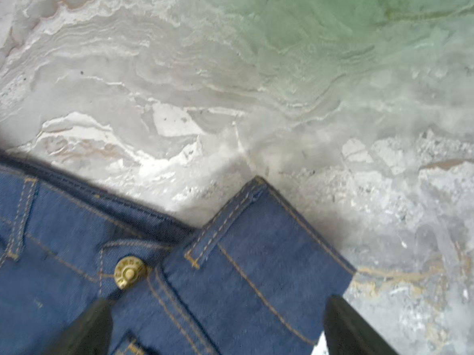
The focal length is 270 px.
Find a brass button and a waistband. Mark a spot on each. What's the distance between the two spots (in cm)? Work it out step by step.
Brass button: at (129, 272), depth ≈ 17.3 cm
Waistband: at (245, 238), depth ≈ 13.9 cm
Difference in the image plane ≈ 7.6 cm
Depth difference = 17.3 - 13.9 = 3.4 cm
Straight-line distance = sqrt(difference in the image plane^2 + depth difference^2) = sqrt(7.6^2 + 3.4^2) = 8.3 cm
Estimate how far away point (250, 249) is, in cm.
13.8
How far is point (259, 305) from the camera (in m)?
0.135
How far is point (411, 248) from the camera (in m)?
0.148
